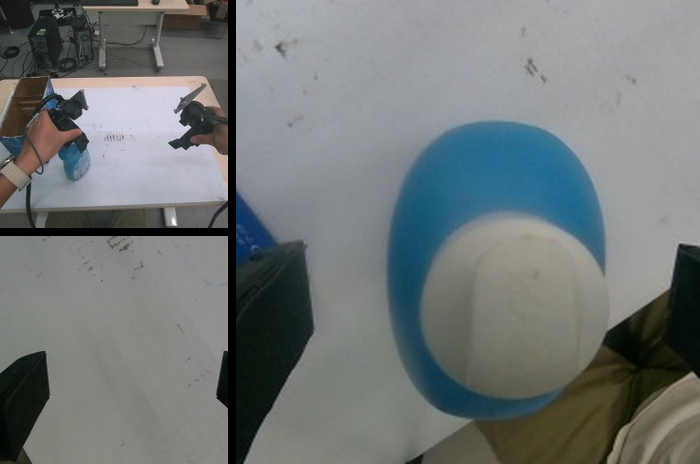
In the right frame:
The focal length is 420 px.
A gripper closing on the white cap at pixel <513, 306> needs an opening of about 3 cm.
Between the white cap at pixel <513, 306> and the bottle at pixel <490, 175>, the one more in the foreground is the white cap.
